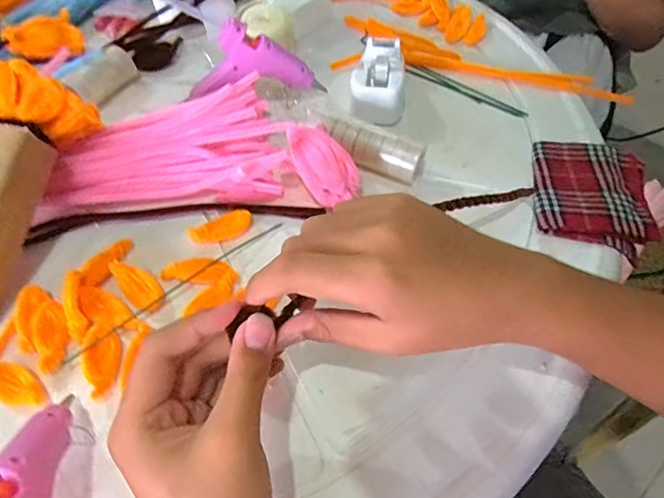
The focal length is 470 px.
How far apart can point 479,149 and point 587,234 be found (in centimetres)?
13.2

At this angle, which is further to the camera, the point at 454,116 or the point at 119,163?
the point at 454,116

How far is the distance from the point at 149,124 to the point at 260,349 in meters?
0.28

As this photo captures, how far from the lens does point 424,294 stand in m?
0.23

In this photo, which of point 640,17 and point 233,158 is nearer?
point 233,158

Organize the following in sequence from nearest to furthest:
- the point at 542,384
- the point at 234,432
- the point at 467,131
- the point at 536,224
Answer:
the point at 234,432 < the point at 542,384 < the point at 536,224 < the point at 467,131

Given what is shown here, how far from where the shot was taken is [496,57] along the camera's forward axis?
54.3 cm

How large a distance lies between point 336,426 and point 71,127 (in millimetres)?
310

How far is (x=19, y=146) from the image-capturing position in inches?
13.58

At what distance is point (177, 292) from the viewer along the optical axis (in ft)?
1.24

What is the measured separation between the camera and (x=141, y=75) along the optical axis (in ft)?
1.75

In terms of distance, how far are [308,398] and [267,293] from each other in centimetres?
12.1

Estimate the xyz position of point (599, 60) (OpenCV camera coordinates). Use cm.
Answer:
(47.8, -33.7, 83.3)

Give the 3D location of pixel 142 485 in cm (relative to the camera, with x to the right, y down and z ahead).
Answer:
(-8.9, 11.1, 21.8)

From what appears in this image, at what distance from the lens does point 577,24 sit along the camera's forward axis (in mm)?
785

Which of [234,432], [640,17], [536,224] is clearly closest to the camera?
[234,432]

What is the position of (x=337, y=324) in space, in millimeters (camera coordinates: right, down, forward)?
(3, 41, 254)

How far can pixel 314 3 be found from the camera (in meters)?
0.56

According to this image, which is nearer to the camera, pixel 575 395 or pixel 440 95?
pixel 575 395

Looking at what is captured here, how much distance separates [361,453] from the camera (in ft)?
0.99

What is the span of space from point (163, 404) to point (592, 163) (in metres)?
0.41

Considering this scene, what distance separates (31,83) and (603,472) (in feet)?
3.56

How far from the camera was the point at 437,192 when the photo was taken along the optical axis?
1.414ft
